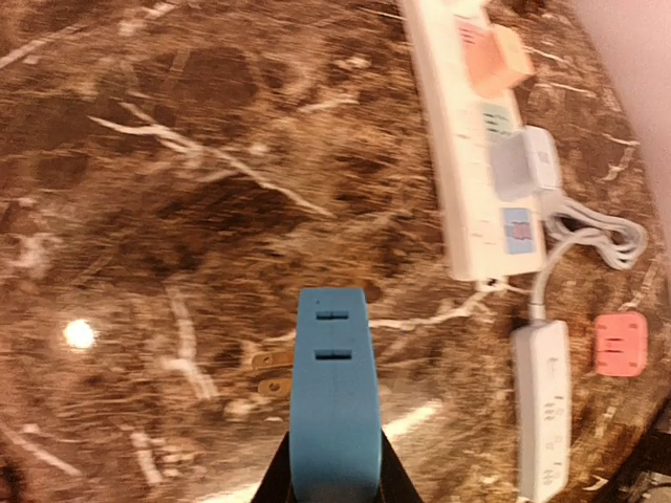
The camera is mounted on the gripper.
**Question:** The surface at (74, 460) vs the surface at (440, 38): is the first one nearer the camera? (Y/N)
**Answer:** Y

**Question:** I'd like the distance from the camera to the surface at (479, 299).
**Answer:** It's about 25.8 centimetres away.

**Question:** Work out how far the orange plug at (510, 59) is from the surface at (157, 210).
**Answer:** It comes to 25.4 centimetres.

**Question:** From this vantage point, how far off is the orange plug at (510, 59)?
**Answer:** It's 20.4 centimetres away.

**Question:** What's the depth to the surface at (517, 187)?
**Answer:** About 21.3 centimetres from the camera.

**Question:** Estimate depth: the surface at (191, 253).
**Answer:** Estimated at 20.1 centimetres.

